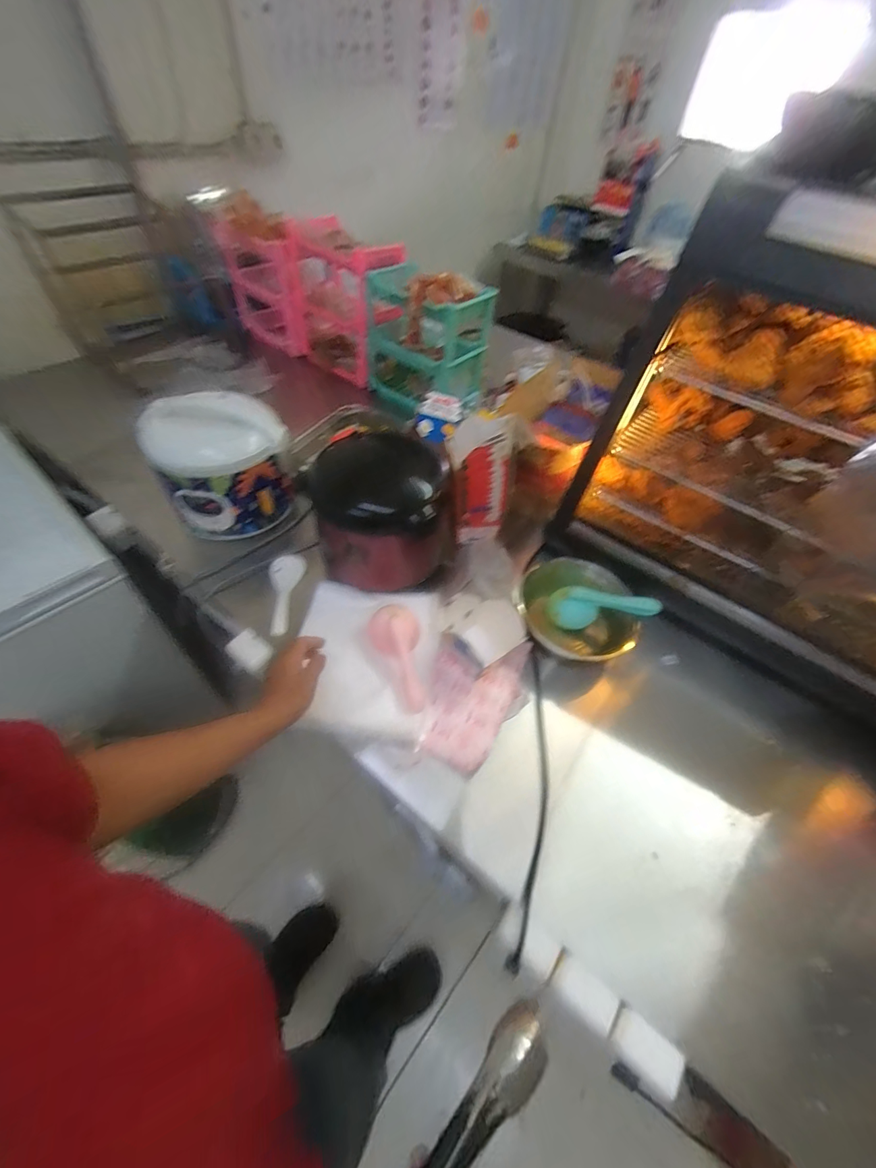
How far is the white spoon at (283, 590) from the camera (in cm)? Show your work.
Edges: (296, 554), (271, 637)
True size parallel to the image plane ~ 17.6 cm
Apparent size = sqrt((296 - 271)**2 + (637 - 554)**2) = 87 px
Focal length ~ 420 px
Depth = focal length * true size / apparent size = 420 * 17.6 / 87 = 85.0 cm
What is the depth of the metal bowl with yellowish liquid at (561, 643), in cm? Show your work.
Edges: (522, 619), (641, 619)
True size parallel to the image plane ~ 23.8 cm
Apparent size = 641 - 522 = 119 px
Depth = focal length * true size / apparent size = 420 * 23.8 / 119 = 84.0 cm
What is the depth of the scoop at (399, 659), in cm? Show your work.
Edges: (397, 605), (409, 711)
True size parallel to the image plane ~ 19.2 cm
Apparent size = sqrt((409 - 397)**2 + (711 - 605)**2) = 107 px
Depth = focal length * true size / apparent size = 420 * 19.2 / 107 = 75.4 cm
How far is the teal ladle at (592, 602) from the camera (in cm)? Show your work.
Edges: (553, 622), (658, 601)
True size parallel to the image plane ~ 21.4 cm
Apparent size = sqrt((658 - 553)**2 + (622 - 601)**2) = 107 px
Depth = focal length * true size / apparent size = 420 * 21.4 / 107 = 84.0 cm
